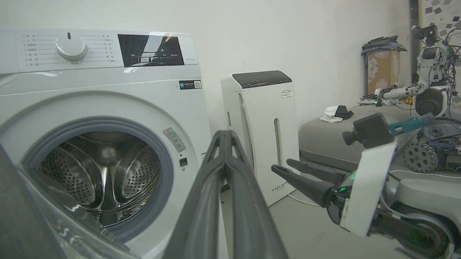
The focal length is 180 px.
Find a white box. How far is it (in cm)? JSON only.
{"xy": [266, 126], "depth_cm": 89.6}
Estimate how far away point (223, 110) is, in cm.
116.2
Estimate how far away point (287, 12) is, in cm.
131.7
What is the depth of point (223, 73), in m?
1.123
